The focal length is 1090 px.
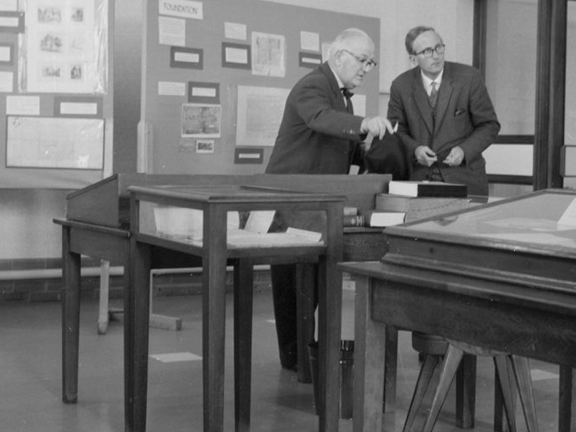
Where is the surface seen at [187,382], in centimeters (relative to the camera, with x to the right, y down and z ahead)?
(-43, 71, 470)

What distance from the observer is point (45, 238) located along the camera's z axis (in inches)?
279

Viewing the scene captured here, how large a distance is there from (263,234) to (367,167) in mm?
1594

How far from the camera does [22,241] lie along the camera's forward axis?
703cm

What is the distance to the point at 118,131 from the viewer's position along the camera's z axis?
7.22m

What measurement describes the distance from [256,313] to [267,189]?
2988mm

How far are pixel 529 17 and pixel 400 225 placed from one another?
5232 millimetres

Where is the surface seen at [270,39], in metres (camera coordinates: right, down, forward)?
(-0.11, -1.13, 6.95)

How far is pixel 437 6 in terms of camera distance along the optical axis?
791 cm

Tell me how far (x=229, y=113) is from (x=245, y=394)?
324 cm

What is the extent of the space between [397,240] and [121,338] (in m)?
3.40

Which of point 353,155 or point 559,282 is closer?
point 559,282

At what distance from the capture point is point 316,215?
3.42 meters

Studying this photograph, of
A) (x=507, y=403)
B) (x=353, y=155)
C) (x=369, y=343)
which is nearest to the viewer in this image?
(x=369, y=343)

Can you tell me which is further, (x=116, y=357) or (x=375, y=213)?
(x=116, y=357)

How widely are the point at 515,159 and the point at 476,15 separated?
1.12 meters

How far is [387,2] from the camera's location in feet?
26.3

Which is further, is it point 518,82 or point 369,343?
point 518,82

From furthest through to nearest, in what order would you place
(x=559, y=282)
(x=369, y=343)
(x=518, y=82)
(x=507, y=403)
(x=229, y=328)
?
1. (x=518, y=82)
2. (x=229, y=328)
3. (x=507, y=403)
4. (x=369, y=343)
5. (x=559, y=282)

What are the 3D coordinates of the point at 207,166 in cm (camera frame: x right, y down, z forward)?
(-50, -31, 676)

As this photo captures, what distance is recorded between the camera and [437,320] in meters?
2.39

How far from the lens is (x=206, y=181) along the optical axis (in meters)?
4.21

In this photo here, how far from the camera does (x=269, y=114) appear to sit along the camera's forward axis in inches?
275
